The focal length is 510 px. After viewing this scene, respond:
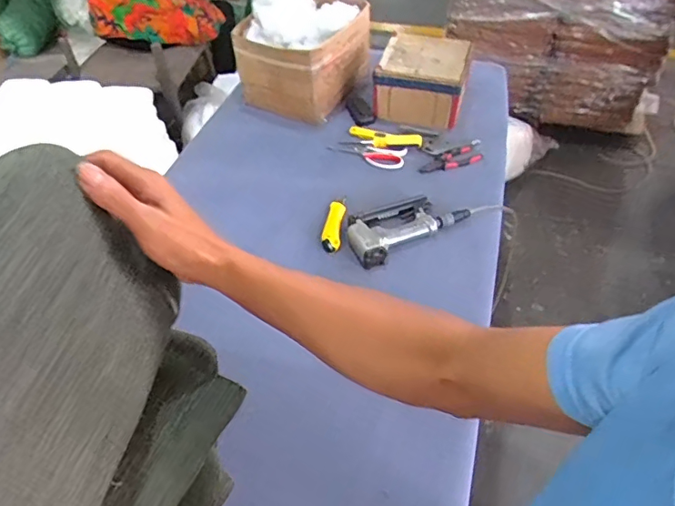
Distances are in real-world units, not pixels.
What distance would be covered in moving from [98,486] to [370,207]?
32.72 inches

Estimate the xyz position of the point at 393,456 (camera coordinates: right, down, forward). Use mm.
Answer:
(74, 268, 675)

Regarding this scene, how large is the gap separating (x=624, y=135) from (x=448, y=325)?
213.8 cm

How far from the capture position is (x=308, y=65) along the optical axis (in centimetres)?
120.7

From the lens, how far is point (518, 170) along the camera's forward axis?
2.182 meters

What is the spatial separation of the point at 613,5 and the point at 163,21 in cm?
174.1

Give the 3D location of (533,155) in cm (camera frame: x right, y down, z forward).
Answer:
(83.0, -41.4, 216.5)

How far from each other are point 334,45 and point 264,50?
0.600 ft

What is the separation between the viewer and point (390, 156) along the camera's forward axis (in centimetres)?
119.3

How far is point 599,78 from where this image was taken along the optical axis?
6.391ft

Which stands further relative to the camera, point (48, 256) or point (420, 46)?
point (420, 46)

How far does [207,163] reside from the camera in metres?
1.366

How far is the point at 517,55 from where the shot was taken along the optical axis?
6.794ft

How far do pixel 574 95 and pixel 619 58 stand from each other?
235 millimetres

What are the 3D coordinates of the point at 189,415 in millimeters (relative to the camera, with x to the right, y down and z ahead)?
(-123, 135, 426)

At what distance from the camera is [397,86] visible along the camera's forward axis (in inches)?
48.26

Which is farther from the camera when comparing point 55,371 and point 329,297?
point 329,297

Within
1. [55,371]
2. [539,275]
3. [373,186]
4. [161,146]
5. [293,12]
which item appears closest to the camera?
[55,371]

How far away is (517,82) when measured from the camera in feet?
7.000

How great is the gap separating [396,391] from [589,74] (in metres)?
1.951

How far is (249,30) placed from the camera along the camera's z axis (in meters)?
1.272

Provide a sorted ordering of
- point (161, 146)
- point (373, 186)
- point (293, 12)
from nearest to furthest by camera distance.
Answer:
point (373, 186)
point (293, 12)
point (161, 146)

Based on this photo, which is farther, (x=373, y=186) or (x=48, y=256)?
(x=373, y=186)
